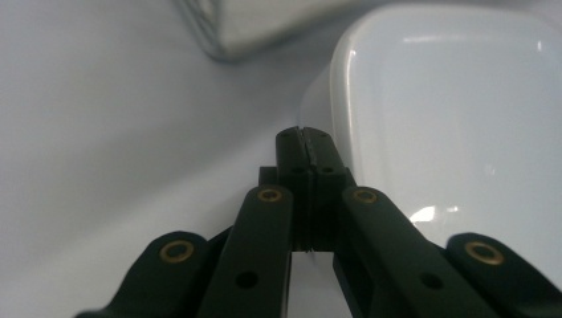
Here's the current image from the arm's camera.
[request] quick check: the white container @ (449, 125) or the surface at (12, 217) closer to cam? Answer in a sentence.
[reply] Comparing the white container @ (449, 125) with the surface at (12, 217), the nearer to the camera is the surface at (12, 217).
